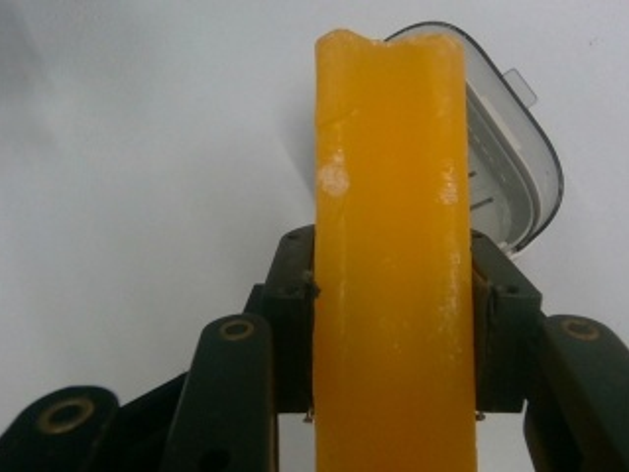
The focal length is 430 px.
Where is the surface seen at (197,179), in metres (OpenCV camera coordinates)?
(-0.066, -0.032, 0.251)

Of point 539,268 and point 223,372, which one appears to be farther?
point 539,268

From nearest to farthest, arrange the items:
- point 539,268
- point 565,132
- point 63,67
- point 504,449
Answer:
point 504,449 < point 539,268 < point 565,132 < point 63,67

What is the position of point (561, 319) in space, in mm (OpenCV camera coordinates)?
(43, 15, 72)

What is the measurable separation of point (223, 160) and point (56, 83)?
0.118 m

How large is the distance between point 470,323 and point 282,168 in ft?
0.616

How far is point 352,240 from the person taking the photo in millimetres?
79

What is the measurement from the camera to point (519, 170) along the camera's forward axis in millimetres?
193

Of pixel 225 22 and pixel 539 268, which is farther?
pixel 225 22

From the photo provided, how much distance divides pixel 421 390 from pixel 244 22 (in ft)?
0.893

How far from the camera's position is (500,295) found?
72 millimetres

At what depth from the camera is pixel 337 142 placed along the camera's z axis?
0.269ft

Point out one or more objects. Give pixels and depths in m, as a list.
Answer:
- orange block (392, 256): 0.078 m

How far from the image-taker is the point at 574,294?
22.2 centimetres

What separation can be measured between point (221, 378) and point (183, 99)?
238 mm

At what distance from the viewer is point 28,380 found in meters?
0.224

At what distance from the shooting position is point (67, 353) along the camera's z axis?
0.227 meters

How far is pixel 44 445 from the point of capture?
54 mm
